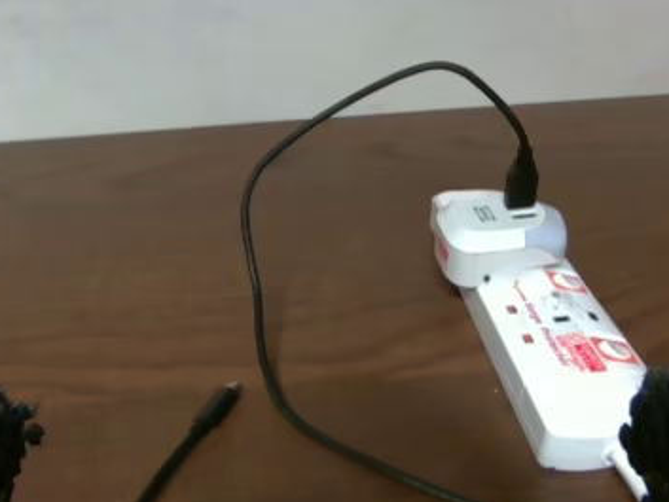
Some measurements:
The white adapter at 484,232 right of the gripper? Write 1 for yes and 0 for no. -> 1
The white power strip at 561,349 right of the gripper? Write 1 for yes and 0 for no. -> 1
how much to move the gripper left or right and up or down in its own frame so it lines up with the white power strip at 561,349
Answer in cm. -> 12.3 centimeters to the right and 11.2 centimeters down.
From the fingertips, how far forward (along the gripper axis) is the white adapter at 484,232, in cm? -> 23.1 centimeters.
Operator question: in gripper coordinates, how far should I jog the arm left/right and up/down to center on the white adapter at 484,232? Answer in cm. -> 9.5 centimeters to the right and 7.7 centimeters down.
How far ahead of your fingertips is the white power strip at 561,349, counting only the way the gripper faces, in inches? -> 6.8 inches.
